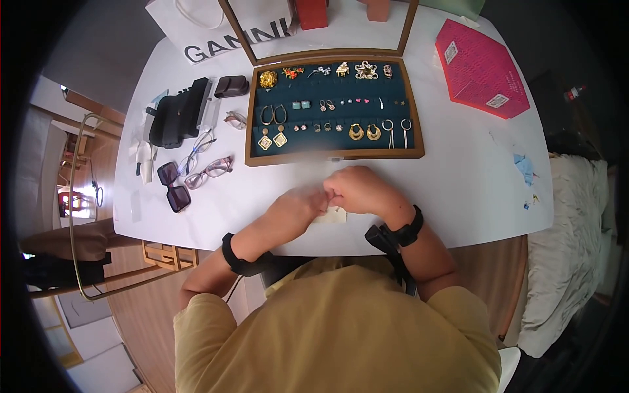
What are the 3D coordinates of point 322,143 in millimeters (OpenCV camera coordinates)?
(-2, -107, 377)

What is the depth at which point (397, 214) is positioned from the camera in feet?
0.943

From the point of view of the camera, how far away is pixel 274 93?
0.382m

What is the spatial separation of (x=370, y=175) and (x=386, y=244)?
0.123 m

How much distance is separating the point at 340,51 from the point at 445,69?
28.3 cm

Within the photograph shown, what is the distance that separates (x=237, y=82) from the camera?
37.4 cm

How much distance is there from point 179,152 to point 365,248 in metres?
0.513

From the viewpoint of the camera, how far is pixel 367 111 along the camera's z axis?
0.366m

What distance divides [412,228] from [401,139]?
182mm

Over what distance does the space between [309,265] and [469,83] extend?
21.82 inches

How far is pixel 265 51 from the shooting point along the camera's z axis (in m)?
0.400

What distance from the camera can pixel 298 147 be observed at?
15.04 inches

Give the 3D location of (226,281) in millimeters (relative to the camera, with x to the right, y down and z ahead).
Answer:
(-167, 142, 298)

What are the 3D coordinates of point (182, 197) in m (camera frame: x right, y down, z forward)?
(-0.347, -0.004, 0.405)

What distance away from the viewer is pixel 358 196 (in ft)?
0.971

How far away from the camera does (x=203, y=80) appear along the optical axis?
0.391 metres

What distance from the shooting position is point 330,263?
45.0cm

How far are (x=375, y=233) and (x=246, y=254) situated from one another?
0.707 ft
